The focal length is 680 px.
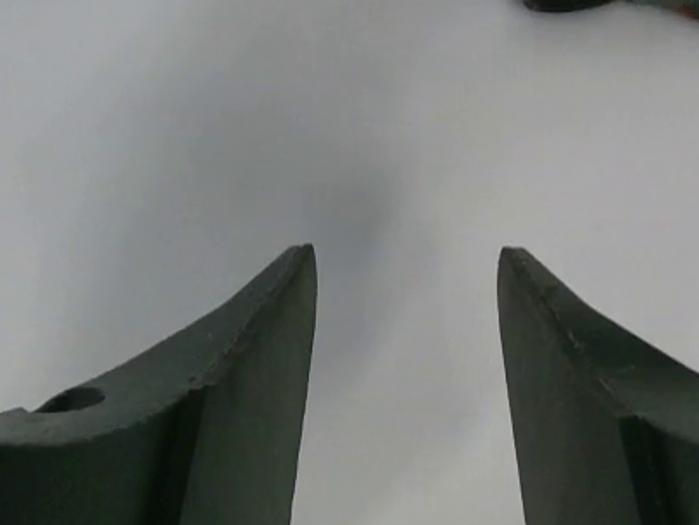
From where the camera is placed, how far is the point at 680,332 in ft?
0.811

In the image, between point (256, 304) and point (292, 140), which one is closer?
point (256, 304)

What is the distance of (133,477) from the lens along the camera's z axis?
0.063 metres

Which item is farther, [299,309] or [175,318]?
[175,318]

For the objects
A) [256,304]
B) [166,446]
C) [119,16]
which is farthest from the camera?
[119,16]

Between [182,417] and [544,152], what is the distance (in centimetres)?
19.0

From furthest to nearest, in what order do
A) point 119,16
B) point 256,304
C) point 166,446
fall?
point 119,16 > point 256,304 > point 166,446

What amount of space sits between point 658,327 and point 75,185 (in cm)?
20.0

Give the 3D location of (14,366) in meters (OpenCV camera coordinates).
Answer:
(-0.089, 0.028, 0.188)

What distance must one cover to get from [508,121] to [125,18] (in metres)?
0.123

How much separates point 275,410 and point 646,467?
0.066 m

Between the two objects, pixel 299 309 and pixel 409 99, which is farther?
pixel 409 99

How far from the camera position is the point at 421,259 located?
22.2 centimetres

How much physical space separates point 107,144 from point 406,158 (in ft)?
0.292

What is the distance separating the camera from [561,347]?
96mm

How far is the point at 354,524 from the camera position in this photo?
0.208 m

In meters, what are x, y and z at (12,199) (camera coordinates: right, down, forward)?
(-0.091, -0.017, 0.192)

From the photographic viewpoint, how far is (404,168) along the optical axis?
22.3cm

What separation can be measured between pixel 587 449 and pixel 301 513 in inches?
5.62

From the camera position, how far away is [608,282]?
240 mm

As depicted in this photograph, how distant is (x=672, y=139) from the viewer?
0.823 feet

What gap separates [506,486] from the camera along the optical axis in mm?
222

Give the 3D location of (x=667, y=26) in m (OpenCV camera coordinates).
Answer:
(0.117, -0.087, 0.249)
